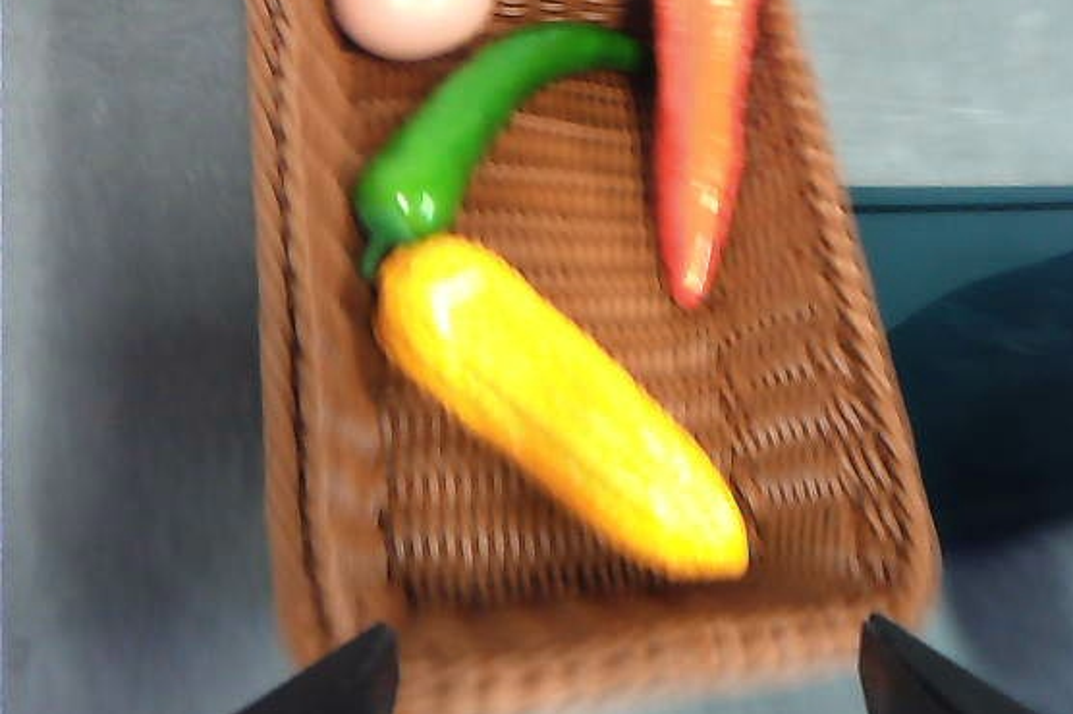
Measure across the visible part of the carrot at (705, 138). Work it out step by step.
True size ~ 3.5 cm
Edges: (655, 138), (745, 138)
Size in pixels = 745 - 655 = 90 px
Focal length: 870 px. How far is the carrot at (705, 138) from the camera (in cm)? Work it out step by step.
Distance from the camera = focal length * true size / size in pixels = 870 * 3.5 / 90 = 33.8 cm
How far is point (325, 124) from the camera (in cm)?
27.8
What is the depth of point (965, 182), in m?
0.449
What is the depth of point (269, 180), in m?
0.244
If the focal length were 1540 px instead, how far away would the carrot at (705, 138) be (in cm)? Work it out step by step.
Distance from the camera = focal length * true size / size in pixels = 1540 * 3.5 / 90 = 59.9 cm
